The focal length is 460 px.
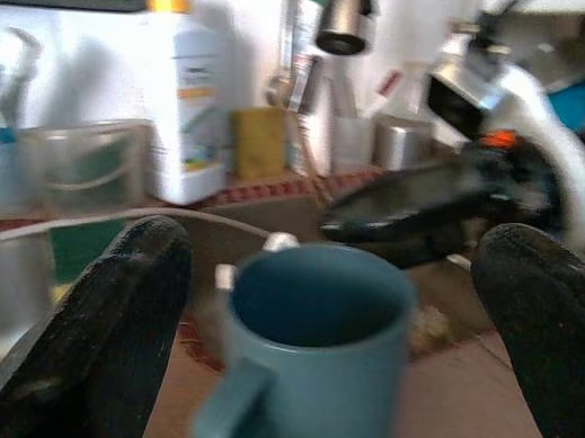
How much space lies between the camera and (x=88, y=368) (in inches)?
2.34

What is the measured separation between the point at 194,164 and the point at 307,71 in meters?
0.172

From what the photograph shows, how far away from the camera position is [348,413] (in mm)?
181

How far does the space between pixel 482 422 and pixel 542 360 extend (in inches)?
7.68

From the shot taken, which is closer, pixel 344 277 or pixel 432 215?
pixel 432 215

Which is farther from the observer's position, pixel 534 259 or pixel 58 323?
pixel 534 259

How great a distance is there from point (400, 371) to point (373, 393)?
0.050 ft

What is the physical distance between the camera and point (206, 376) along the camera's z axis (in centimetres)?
27.2

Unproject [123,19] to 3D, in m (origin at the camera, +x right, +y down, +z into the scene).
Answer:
(-0.188, -0.223, 0.504)

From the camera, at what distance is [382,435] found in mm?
199

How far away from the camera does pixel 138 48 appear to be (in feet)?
1.545

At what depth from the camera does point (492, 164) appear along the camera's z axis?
0.190 metres

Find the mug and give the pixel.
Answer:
[316,348]

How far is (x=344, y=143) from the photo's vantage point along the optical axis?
24.09 inches

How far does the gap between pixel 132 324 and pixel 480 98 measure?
0.189 metres

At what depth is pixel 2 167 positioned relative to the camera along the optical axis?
18.05 inches

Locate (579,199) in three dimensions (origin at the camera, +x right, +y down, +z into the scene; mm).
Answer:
(120, -8, 187)

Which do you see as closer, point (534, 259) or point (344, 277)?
point (534, 259)
